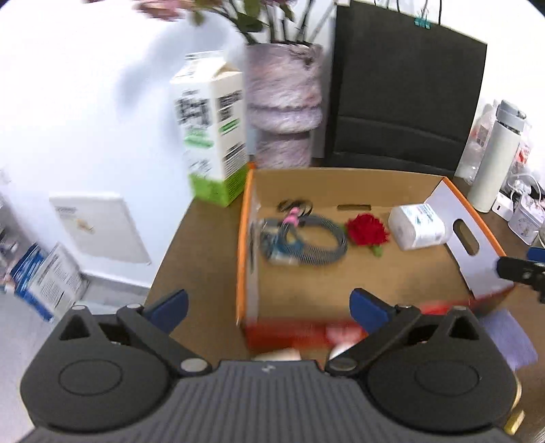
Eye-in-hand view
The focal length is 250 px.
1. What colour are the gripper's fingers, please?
The gripper's fingers are black.
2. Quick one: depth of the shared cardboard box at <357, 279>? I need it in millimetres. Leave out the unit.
287
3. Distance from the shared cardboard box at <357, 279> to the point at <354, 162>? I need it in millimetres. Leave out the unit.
217
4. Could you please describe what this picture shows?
A gripper with two black fingers is in front of an open cardboard box holding a roll of dark tape, a red object and a small white item, with a carton, a flower vase and a bottle around it.
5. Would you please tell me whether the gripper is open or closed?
The gripper is open.
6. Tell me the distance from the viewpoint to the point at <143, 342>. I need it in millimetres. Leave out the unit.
66
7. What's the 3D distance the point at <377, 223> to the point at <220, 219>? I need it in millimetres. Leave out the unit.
222
